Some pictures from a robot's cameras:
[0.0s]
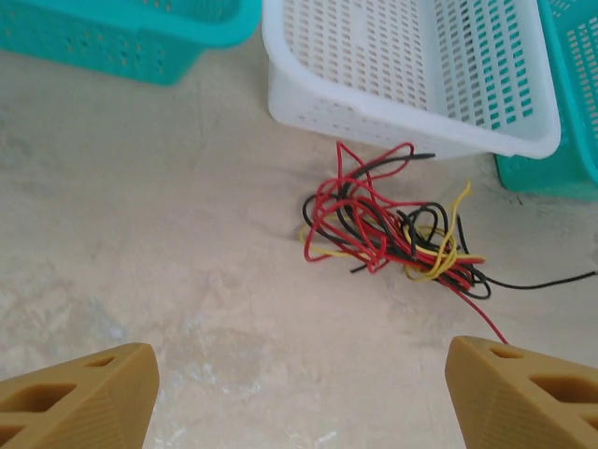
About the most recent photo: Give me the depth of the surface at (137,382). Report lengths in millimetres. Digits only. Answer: 85
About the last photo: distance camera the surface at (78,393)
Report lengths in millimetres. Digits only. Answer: 67
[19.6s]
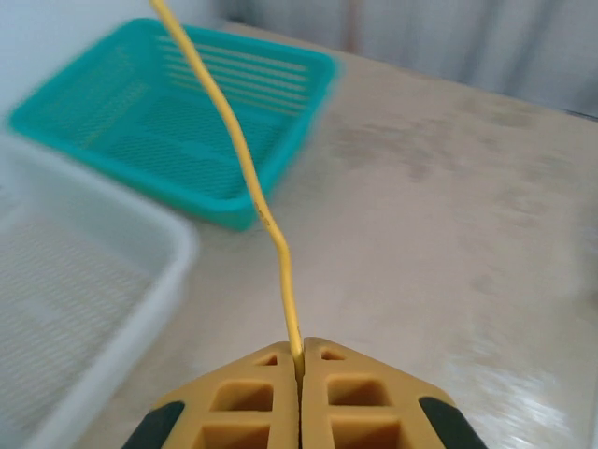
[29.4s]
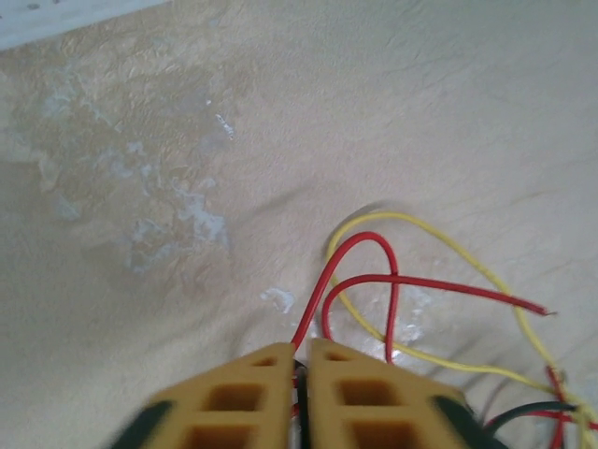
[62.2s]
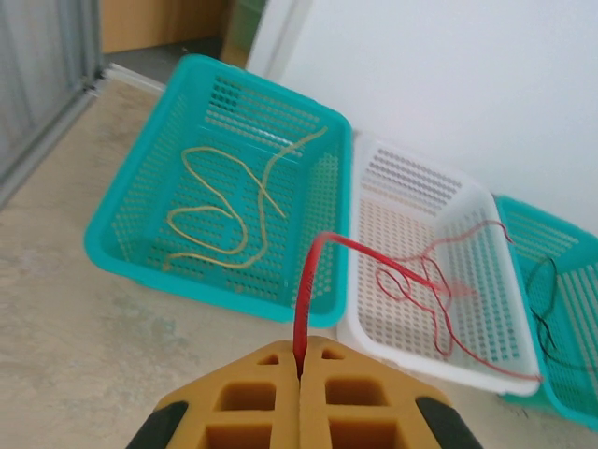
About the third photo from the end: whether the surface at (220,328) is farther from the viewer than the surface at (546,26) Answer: No
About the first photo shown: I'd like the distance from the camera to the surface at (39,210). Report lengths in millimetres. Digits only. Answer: 233
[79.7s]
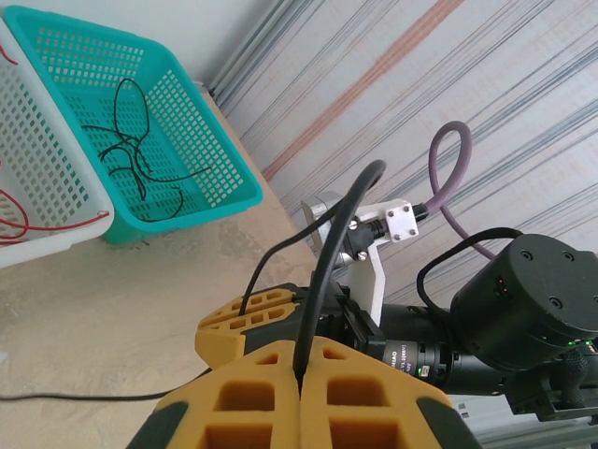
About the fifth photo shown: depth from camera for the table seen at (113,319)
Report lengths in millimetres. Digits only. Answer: 438
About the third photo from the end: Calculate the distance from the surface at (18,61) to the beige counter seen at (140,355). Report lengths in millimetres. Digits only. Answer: 120
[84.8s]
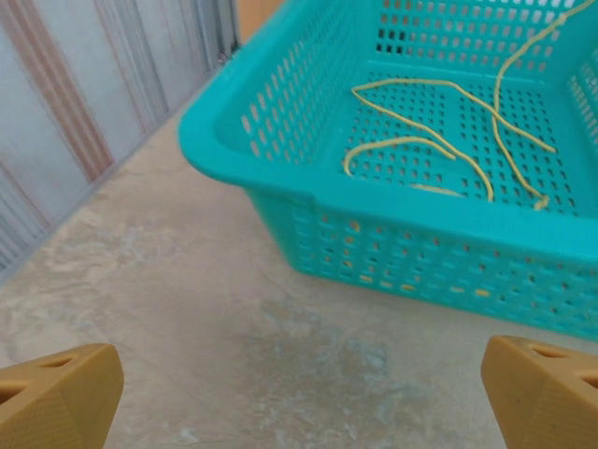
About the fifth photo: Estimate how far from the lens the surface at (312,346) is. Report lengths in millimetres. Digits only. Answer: 85
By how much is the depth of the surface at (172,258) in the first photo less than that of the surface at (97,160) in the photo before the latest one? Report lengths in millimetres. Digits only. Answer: 158
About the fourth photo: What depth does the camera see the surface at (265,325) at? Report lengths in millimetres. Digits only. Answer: 452
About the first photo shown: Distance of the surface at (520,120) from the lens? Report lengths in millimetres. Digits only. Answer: 322
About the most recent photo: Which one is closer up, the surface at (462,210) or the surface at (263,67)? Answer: surface at (462,210)
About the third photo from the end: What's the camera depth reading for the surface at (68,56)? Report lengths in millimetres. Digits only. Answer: 546
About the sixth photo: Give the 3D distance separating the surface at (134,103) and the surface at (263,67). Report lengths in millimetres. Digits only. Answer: 253
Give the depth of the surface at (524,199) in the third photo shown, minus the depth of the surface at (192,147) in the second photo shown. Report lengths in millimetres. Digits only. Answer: -323
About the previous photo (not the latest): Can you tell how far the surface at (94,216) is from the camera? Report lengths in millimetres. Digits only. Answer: 392
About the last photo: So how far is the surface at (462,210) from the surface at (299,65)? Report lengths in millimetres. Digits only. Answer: 161
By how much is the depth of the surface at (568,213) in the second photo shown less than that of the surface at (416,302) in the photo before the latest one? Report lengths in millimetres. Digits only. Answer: 363
